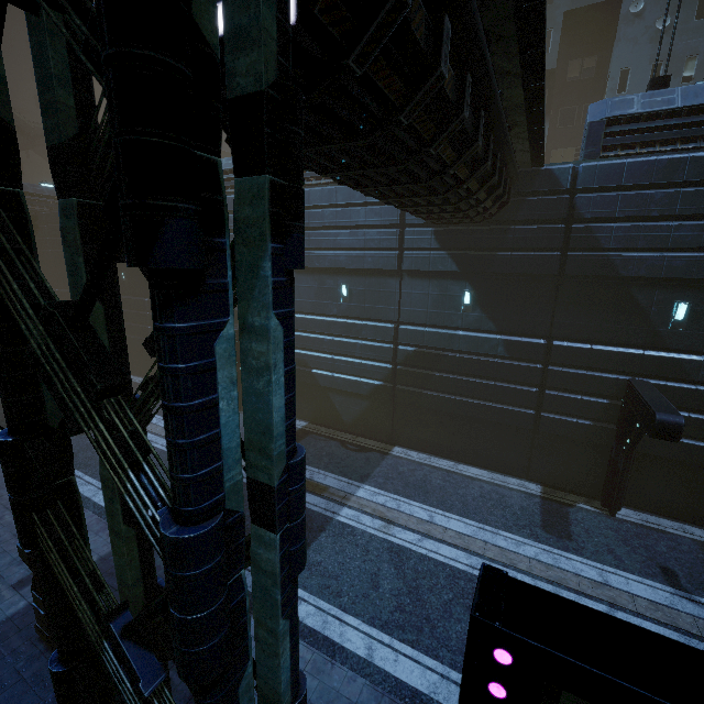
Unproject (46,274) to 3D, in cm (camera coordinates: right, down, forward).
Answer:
(-2591, -658, 2988)

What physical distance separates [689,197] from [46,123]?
49.6 ft

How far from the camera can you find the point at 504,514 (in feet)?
41.1

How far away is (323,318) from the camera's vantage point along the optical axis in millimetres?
17500

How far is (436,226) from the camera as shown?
14.3 metres

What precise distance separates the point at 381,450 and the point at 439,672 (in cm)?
938

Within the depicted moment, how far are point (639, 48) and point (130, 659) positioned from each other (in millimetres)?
32773

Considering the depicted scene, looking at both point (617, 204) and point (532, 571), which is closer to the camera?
point (532, 571)

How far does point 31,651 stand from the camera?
7.77 meters

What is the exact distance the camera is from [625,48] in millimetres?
20797

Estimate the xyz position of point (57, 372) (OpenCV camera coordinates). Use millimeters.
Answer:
(-2312, 160, 2766)

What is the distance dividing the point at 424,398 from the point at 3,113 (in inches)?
583

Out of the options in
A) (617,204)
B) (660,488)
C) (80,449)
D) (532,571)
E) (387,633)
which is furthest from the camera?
(80,449)

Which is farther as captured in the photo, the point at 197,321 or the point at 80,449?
the point at 80,449

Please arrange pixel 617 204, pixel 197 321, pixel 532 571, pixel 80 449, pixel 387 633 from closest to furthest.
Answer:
pixel 197 321 → pixel 387 633 → pixel 532 571 → pixel 617 204 → pixel 80 449

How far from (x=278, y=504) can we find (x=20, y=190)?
3.76 m

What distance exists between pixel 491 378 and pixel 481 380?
0.40 m

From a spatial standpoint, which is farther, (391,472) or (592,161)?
(391,472)

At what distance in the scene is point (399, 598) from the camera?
9234mm

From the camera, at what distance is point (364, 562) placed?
10336mm

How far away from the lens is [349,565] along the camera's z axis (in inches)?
402

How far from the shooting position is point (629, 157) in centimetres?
1131

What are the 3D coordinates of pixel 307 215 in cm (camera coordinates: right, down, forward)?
(-212, -652, 1675)
